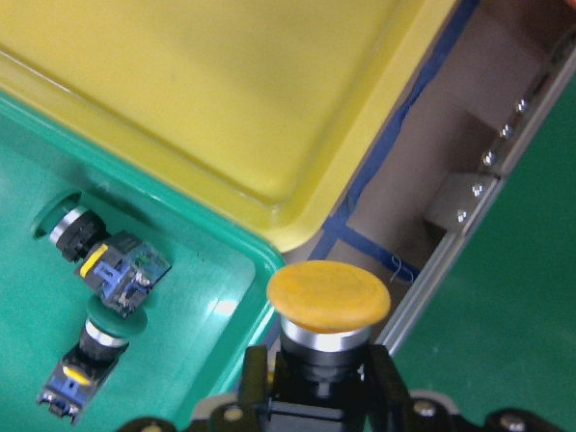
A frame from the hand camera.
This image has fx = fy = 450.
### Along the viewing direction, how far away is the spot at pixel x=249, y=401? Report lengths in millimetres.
Maybe 115mm.

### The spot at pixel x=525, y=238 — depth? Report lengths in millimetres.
Close to 220mm.

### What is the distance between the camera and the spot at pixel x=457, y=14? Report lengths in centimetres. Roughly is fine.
The depth is 27cm.

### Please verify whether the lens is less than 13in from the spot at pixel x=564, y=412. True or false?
True

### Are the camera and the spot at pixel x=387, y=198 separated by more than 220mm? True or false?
True

